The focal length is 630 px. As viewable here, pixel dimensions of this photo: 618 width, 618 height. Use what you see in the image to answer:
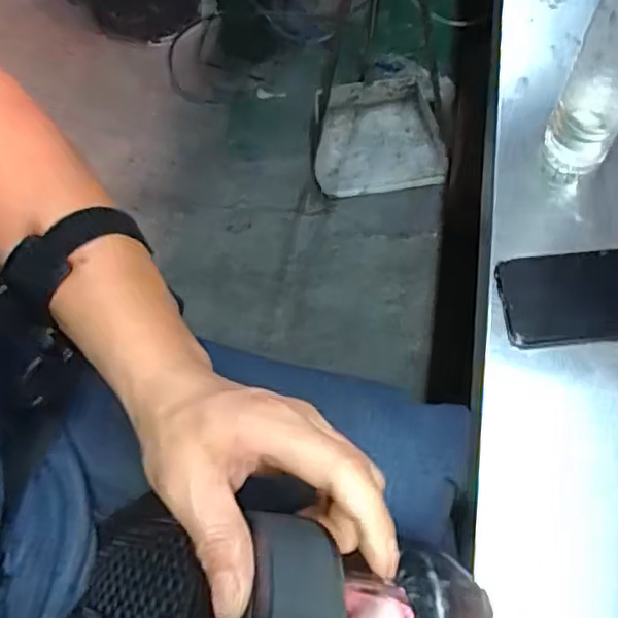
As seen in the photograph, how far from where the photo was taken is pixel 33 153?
1.196 ft

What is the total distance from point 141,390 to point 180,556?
0.128 m

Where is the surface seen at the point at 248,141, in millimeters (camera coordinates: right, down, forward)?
(-158, -460, 1718)

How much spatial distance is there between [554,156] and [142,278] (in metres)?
0.414

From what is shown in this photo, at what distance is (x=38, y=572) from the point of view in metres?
0.394

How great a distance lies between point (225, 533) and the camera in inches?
10.52

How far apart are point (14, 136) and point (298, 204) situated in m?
1.214

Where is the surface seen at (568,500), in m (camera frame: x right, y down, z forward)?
(0.193, 0.141, 0.451)

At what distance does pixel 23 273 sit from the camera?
366mm

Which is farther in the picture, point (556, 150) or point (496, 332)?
point (556, 150)

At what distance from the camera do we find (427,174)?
1.593 metres

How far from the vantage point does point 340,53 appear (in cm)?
170.5

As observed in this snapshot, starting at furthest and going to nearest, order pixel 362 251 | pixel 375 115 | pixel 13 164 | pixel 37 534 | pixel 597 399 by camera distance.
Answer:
pixel 375 115
pixel 362 251
pixel 597 399
pixel 37 534
pixel 13 164

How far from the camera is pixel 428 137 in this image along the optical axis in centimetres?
164.4

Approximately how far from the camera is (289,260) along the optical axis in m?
1.460

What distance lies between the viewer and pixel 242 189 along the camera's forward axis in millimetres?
1587

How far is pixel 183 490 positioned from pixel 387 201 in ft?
4.438

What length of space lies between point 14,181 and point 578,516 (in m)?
0.428

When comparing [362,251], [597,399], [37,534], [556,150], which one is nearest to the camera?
[37,534]

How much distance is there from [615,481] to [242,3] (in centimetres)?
153.0

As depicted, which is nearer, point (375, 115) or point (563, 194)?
point (563, 194)

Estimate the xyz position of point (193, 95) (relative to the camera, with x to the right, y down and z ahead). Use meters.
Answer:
(-0.329, -0.626, 1.846)

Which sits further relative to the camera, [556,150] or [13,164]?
[556,150]
